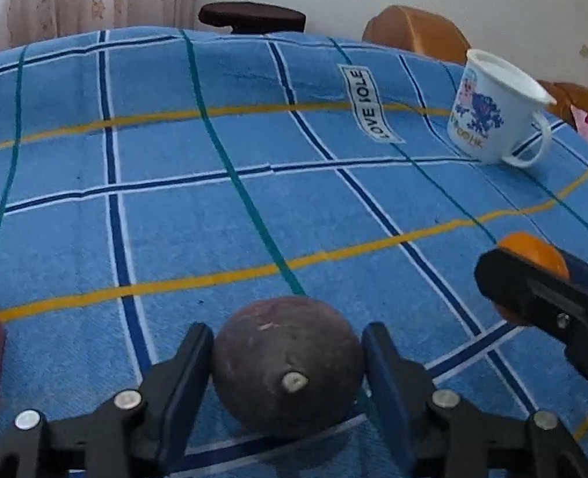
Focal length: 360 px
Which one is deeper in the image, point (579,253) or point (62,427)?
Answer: point (579,253)
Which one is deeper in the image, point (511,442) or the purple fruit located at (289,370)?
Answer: the purple fruit located at (289,370)
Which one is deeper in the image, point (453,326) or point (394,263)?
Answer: point (394,263)
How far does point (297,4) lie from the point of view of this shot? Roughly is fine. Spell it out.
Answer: seventy-seven inches
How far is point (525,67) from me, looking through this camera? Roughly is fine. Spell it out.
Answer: seventy-six inches
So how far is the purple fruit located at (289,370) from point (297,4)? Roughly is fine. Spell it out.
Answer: ninety-six inches
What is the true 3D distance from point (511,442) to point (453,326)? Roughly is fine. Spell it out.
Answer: four inches
